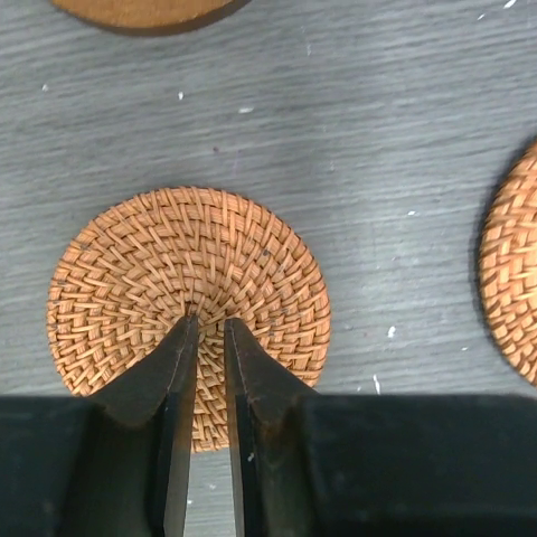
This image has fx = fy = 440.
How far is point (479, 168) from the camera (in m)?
0.141
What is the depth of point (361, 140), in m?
0.141
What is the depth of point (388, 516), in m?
0.029
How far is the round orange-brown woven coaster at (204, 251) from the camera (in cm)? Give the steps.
Actual size ≈ 9.6 cm
Edges: (66, 251), (320, 371)
Apparent size = √((320 − 66)² + (371 − 251)²) = 281 px
Depth = focal length × actual size ÷ apparent size = 440 × 9.6 ÷ 281 = 15.0 cm
